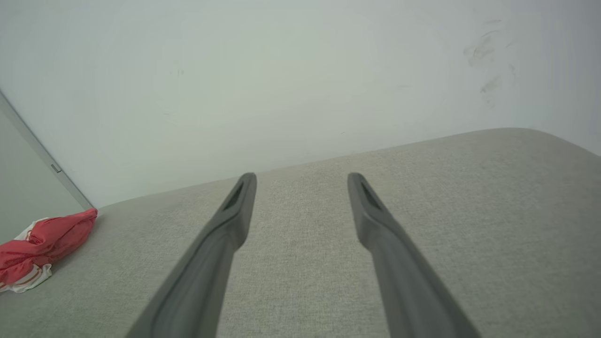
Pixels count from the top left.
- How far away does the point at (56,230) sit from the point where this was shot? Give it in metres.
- That's 0.383 meters.
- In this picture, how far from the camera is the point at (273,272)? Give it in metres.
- Maybe 0.257 meters.
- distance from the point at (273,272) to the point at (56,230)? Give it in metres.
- Best guess: 0.422 meters.
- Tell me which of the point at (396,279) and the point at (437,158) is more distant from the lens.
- The point at (437,158) is more distant.
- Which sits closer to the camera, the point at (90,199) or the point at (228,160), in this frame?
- I'd say the point at (228,160).
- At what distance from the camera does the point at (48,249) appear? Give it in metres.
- Around 0.364 meters.
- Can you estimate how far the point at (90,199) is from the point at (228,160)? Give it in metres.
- Just about 0.662 meters.
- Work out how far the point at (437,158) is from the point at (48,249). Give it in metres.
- It's about 0.674 meters.
